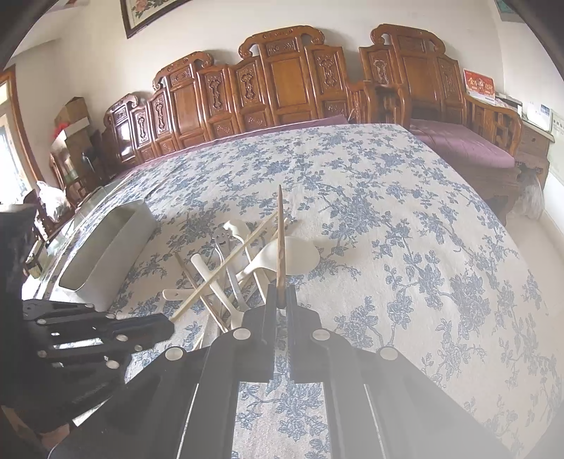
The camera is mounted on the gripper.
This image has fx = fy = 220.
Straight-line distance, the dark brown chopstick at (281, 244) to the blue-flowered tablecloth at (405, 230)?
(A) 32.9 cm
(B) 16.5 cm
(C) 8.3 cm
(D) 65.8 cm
B

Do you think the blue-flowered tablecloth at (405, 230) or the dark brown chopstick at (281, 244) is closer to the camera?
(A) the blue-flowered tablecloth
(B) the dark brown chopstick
B

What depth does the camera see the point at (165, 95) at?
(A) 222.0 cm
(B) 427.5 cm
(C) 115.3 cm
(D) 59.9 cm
C

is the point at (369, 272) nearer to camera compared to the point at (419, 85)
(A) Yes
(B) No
A

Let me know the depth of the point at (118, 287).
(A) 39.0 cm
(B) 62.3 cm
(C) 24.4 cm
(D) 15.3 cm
C

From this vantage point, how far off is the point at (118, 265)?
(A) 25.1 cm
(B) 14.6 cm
A

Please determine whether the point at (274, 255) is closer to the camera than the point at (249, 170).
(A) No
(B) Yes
B

